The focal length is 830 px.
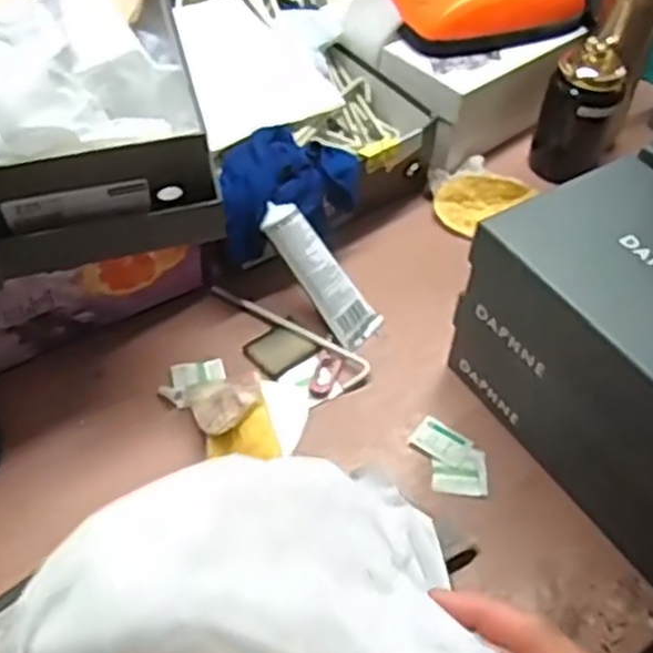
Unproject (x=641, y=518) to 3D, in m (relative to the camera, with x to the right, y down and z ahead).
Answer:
(0.211, 0.128, 0.566)

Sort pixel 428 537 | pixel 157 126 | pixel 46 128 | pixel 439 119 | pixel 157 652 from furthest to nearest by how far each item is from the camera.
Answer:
pixel 439 119
pixel 157 126
pixel 46 128
pixel 428 537
pixel 157 652

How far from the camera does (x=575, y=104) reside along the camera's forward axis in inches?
33.14

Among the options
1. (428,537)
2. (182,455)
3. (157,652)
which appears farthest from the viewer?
(182,455)

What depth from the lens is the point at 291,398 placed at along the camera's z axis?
2.333 ft

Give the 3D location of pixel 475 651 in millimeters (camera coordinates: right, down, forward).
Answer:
(57, 124, 326)

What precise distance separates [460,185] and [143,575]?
2.037 ft

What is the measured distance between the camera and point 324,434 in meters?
0.69

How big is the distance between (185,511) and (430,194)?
0.58m

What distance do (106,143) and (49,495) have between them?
10.93 inches

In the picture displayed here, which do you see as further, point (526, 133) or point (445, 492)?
point (526, 133)

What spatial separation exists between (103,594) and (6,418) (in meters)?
0.39

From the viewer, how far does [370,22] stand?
88.4cm

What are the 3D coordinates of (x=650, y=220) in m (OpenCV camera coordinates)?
(0.231, -0.076, 0.588)

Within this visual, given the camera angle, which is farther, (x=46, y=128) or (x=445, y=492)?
(x=445, y=492)

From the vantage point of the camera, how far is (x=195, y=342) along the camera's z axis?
75.3 cm

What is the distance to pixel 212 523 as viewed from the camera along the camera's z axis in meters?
0.36

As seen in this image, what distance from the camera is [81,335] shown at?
0.75 meters

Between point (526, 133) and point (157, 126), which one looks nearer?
point (157, 126)

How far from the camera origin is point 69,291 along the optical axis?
67.9 cm

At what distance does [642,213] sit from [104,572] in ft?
1.46

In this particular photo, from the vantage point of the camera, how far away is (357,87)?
0.90 metres

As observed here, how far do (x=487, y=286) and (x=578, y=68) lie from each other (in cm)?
35.0
